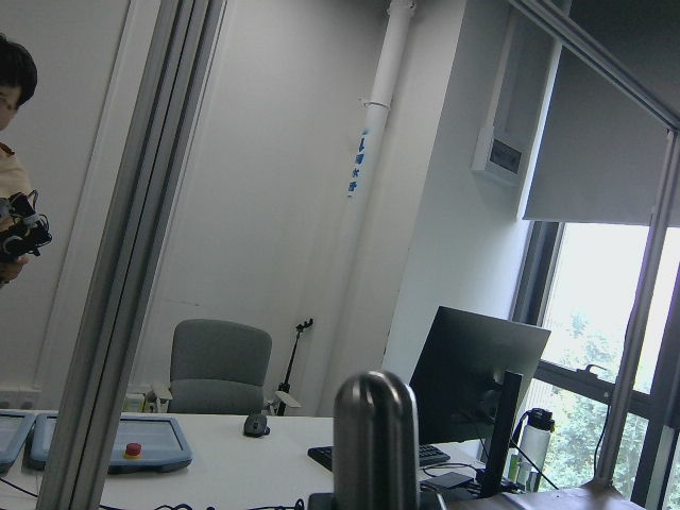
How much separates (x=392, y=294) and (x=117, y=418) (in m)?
1.974

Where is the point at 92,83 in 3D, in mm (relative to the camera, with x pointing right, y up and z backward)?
(-1124, 793, -2239)

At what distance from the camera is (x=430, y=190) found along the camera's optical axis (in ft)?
8.091

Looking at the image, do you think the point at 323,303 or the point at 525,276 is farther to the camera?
the point at 525,276

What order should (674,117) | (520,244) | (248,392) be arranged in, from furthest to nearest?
(520,244) → (248,392) → (674,117)

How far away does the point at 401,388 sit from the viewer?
13.0cm

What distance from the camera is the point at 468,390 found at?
1171 mm

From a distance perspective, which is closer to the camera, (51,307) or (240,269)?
(51,307)

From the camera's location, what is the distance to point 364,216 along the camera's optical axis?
106.87 inches

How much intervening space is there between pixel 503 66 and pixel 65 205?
2274mm

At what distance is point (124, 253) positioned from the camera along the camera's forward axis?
1.781 feet

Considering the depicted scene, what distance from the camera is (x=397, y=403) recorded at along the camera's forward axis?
126mm

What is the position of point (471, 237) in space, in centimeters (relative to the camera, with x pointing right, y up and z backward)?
(70.9, 11.1, -268.2)

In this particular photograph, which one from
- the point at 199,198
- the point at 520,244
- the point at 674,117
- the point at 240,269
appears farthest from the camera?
the point at 520,244

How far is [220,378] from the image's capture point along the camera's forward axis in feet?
7.027

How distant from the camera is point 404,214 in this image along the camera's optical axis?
249.9 cm

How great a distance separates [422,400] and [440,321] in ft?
0.598

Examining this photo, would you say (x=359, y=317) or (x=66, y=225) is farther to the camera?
(x=359, y=317)

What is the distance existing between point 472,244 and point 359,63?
1.305 metres

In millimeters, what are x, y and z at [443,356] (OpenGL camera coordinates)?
(225, -215, -1078)

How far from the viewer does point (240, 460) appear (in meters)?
1.131

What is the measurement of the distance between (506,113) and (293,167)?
1.198 metres

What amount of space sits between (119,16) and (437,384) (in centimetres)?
219.6
